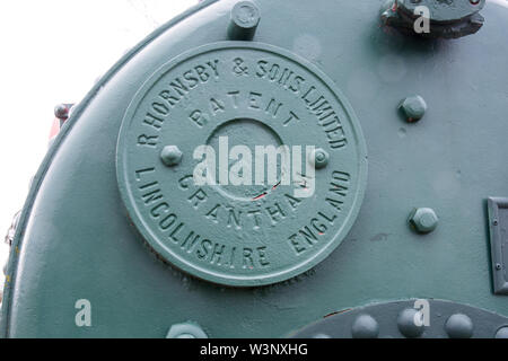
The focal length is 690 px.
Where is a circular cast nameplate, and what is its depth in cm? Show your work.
Location: (235, 130)
Edge pixels: (129, 107), (352, 220)
Apparent size = sqrt((352 - 129)^2 + (220 - 107)^2) = 250 px
Actual size ≈ 31.1 cm
Distance = focal length * actual size / apparent size = 690 * 31.1 / 250 = 85.8 cm
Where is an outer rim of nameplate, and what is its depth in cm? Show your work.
Location: (202, 270)
Edge pixels: (116, 159), (365, 186)
Apparent size = sqrt((365 - 116)^2 + (186 - 159)^2) = 250 px
Actual size ≈ 30.2 cm
Distance = focal length * actual size / apparent size = 690 * 30.2 / 250 = 83.4 cm
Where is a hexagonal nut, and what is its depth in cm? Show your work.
Location: (186, 331)
Edge pixels: (168, 332), (207, 335)
Apparent size = sqrt((207 - 168)^2 + (335 - 332)^2) = 39 px
Actual size ≈ 4.6 cm
Distance = focal length * actual size / apparent size = 690 * 4.6 / 39 = 81.4 cm
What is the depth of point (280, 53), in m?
0.88
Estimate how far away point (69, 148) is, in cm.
86.8
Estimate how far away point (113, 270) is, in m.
0.84
